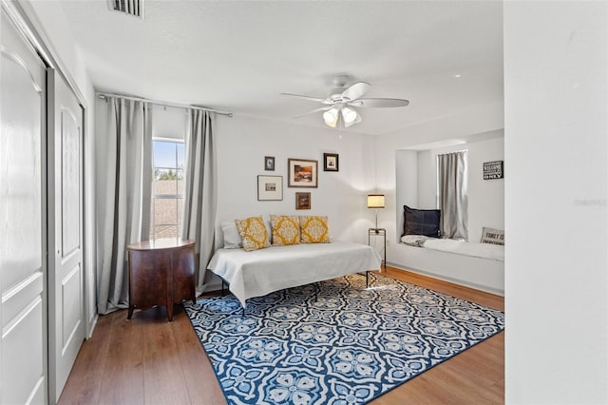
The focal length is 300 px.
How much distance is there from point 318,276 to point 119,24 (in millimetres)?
3038

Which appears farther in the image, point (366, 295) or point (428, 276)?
point (428, 276)

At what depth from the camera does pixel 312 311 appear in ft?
11.1

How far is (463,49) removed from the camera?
2.52m

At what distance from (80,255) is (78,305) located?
41 centimetres

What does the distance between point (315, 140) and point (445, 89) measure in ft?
7.31

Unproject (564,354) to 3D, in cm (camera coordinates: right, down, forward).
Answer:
(46, 27, 54)

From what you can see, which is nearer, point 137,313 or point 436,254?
point 137,313

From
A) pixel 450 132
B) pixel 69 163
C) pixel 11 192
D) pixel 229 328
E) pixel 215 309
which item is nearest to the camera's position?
pixel 11 192

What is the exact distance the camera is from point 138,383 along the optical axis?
2096mm

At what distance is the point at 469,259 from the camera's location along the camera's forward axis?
4.25 meters

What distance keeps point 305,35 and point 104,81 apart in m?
2.29

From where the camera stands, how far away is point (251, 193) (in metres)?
4.54

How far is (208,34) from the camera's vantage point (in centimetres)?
228

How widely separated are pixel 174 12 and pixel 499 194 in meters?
4.62

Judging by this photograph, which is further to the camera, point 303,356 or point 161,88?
point 161,88

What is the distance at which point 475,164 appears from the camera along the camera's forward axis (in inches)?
189

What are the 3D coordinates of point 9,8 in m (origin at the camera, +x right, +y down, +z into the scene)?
(-1.23, -0.81, 1.26)

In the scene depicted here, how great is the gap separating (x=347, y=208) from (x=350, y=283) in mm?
1523

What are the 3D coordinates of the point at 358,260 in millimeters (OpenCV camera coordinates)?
(725, 762, 4004)

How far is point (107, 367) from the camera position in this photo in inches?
90.3

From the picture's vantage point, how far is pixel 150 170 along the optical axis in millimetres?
3764

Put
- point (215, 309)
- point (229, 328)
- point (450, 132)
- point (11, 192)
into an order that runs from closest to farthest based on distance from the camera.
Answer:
point (11, 192) → point (229, 328) → point (215, 309) → point (450, 132)
